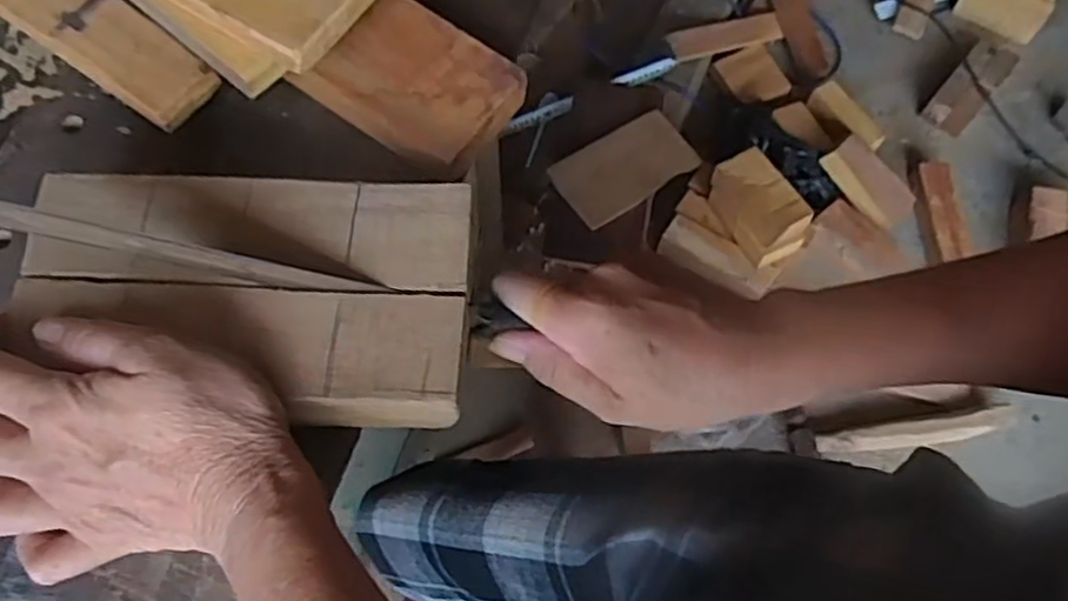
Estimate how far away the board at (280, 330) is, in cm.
32.1
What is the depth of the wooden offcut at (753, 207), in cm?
110.6
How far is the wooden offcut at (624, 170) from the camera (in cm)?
114.9
